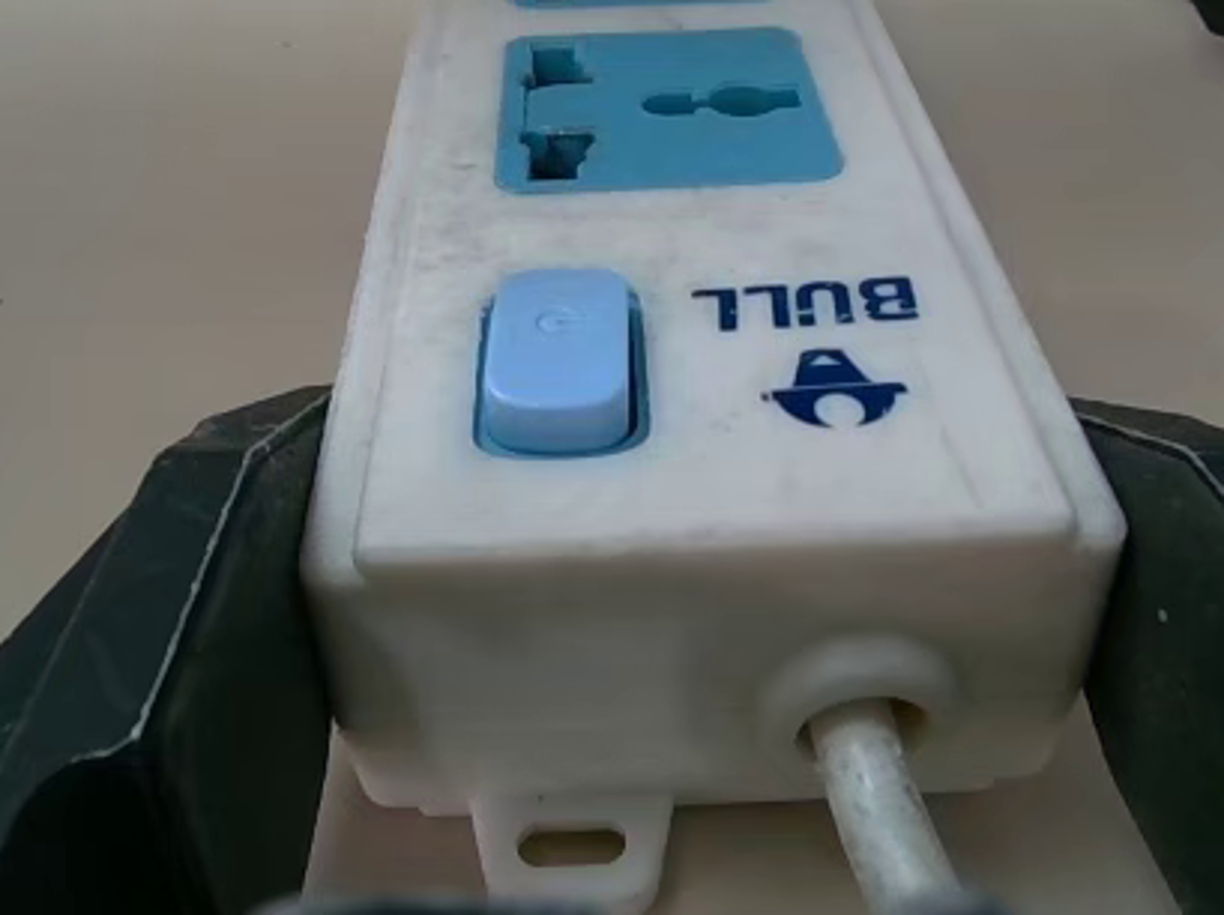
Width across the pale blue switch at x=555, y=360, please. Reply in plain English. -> The width across the pale blue switch at x=555, y=360 works out to 1.1 cm.
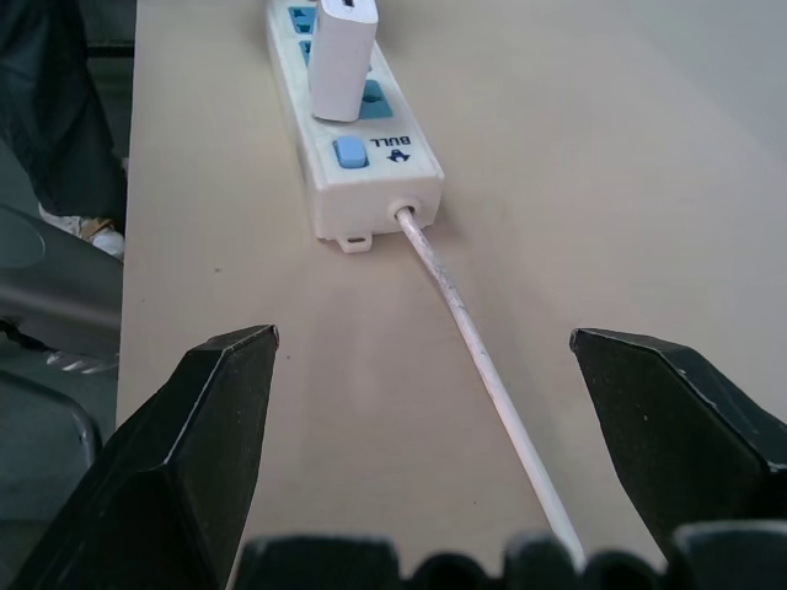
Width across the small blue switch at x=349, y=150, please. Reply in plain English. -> The width across the small blue switch at x=349, y=150 works out to 1.4 cm.
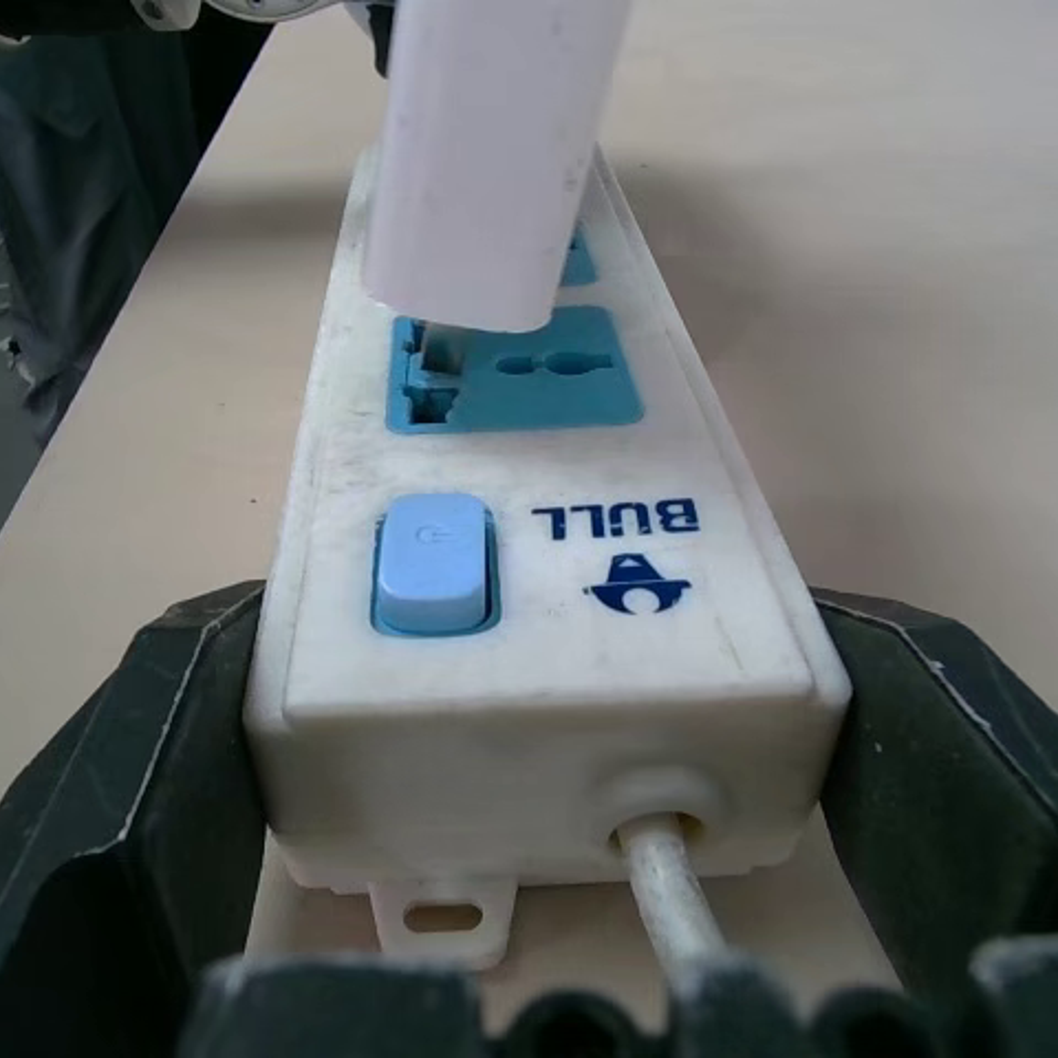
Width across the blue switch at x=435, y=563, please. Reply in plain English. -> The width across the blue switch at x=435, y=563 works out to 1.1 cm.
